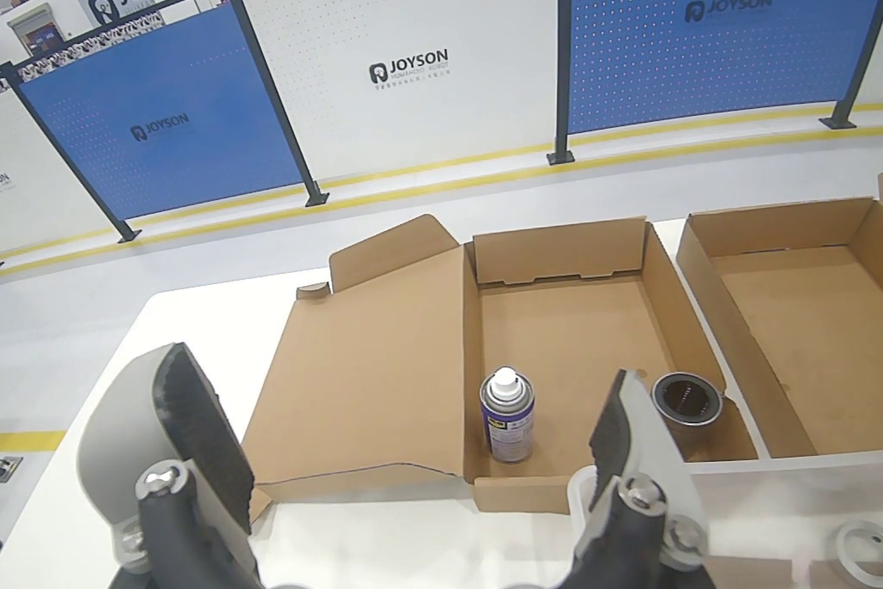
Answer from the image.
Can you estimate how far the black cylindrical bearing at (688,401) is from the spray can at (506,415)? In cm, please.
15.2 cm
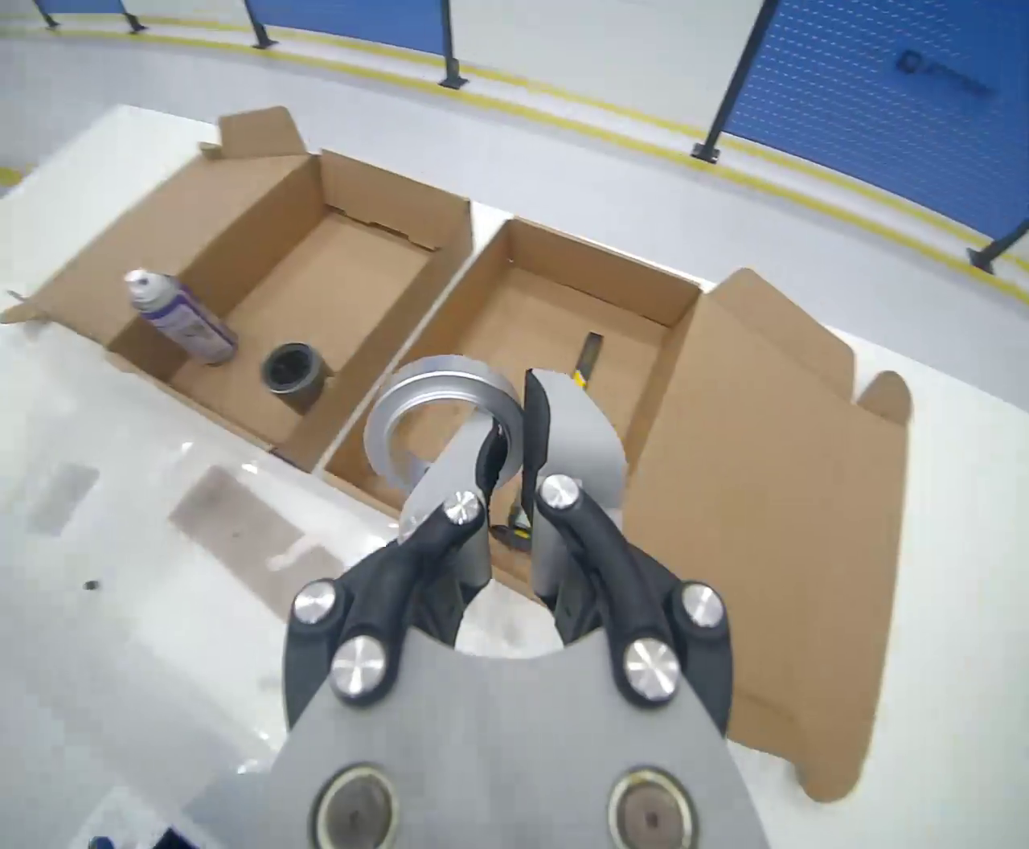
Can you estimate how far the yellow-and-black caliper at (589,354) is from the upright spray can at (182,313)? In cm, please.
38.6 cm
